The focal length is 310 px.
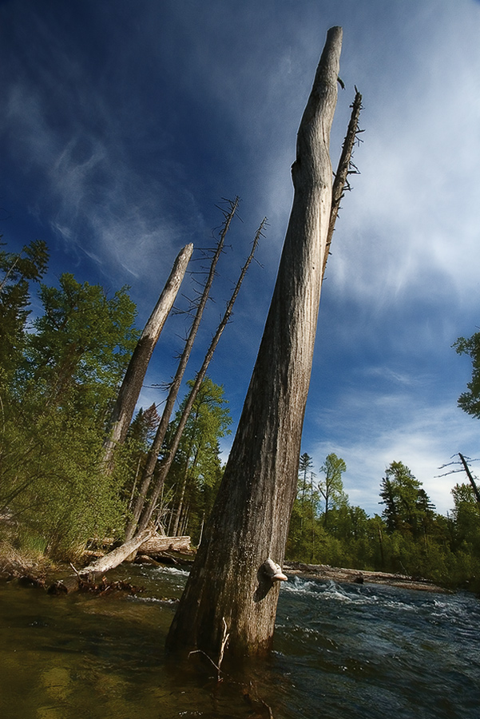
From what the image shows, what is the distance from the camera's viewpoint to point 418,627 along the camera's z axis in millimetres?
5750

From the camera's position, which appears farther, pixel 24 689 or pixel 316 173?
pixel 316 173

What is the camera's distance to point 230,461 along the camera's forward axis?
2557mm

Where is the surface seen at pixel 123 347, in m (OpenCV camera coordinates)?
(-5.34, -0.57, 14.38)

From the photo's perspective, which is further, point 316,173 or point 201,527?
point 201,527

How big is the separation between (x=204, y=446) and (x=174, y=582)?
13.5 metres

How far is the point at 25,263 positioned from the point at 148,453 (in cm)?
1940

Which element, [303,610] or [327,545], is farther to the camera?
[327,545]

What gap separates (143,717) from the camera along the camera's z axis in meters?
1.40

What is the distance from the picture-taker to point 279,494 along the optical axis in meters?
2.42

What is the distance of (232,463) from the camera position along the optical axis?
2512mm

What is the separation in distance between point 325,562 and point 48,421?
29.9 metres

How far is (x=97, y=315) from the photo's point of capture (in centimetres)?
1424

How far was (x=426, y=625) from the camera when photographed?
237 inches

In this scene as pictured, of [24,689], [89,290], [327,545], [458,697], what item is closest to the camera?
[24,689]

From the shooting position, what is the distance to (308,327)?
294 cm

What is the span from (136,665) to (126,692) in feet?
1.57

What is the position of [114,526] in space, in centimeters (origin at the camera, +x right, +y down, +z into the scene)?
(-258, 343, 647)

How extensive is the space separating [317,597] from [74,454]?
291 inches

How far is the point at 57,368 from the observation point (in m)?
9.76

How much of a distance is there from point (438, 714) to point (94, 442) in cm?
569

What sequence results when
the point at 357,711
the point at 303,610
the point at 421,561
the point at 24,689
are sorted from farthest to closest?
the point at 421,561
the point at 303,610
the point at 357,711
the point at 24,689

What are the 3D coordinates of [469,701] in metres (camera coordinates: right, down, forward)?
(1.83, 2.74, 2.52)
